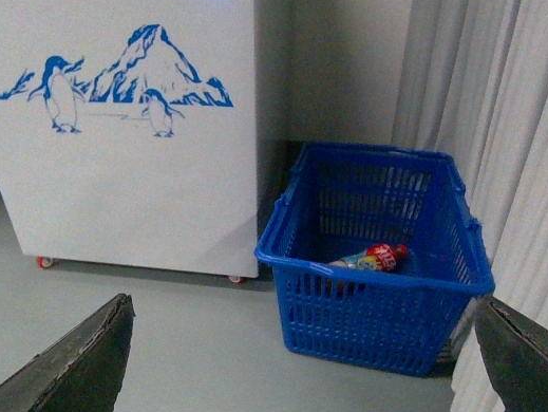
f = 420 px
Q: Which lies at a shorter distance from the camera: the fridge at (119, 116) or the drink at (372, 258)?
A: The fridge.
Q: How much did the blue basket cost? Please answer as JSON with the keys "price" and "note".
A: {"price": null, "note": "The photo doesn't show what the basket cost, so I can't tell."}
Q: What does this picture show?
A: A large white cabinet on small wheels, decorated with blue drawings of penguins and a mountain, stands on a grey floor beside a blue plastic basket with a partly red object inside.
